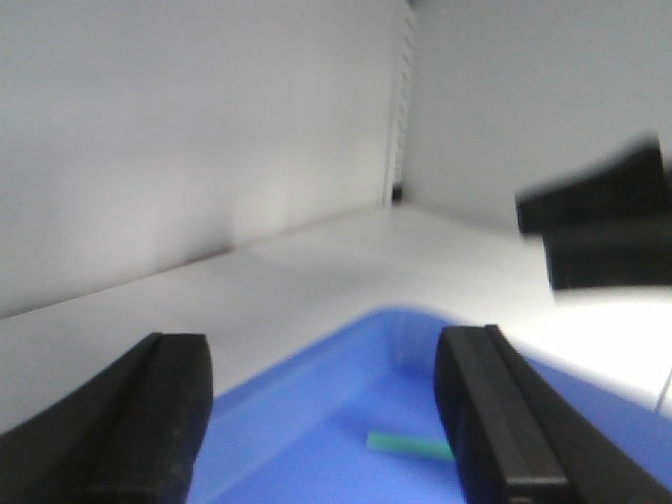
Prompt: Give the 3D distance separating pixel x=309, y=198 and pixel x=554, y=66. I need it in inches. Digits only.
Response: 11.8

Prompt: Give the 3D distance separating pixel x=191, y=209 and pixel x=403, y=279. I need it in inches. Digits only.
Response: 8.1

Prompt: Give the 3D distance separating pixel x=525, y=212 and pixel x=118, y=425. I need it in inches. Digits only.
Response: 8.7

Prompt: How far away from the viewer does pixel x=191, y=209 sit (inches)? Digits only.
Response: 18.7

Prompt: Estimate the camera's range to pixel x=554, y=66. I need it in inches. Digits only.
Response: 22.0

